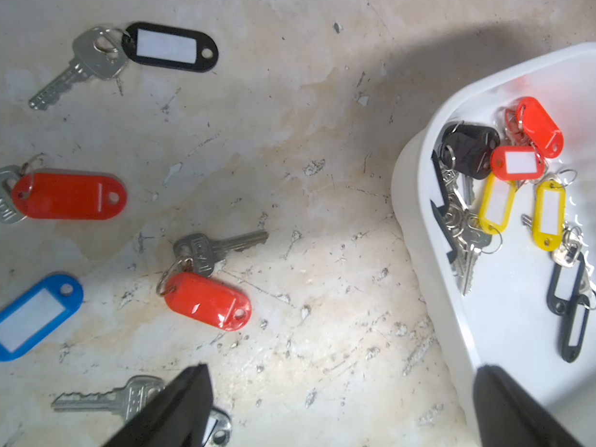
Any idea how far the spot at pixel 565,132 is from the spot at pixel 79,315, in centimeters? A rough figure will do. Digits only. 32
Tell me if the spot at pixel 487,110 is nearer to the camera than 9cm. no
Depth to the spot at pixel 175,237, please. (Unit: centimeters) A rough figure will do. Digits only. 20
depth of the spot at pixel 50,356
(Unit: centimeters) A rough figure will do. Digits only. 20
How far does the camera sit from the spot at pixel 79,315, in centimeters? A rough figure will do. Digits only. 20
